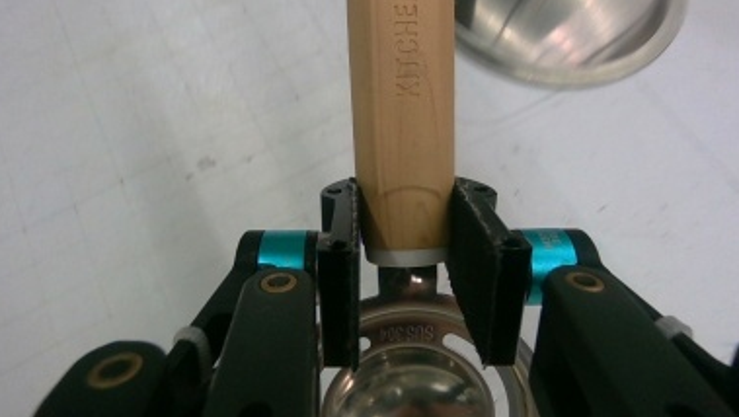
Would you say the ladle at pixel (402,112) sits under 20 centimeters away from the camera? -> yes
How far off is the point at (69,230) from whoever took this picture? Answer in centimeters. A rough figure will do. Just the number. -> 19
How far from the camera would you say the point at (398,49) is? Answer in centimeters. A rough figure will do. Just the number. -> 9
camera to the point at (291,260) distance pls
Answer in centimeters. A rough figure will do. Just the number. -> 8
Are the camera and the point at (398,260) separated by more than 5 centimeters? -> yes
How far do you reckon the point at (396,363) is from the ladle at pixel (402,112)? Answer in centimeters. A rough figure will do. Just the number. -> 5
